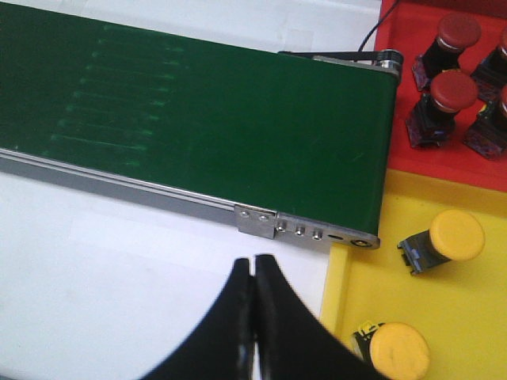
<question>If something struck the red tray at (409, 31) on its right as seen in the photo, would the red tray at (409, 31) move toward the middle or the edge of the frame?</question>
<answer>the middle</answer>
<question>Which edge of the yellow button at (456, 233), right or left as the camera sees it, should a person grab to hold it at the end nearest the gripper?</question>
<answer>left</answer>
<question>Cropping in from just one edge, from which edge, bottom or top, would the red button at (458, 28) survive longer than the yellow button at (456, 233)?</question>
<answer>bottom</answer>
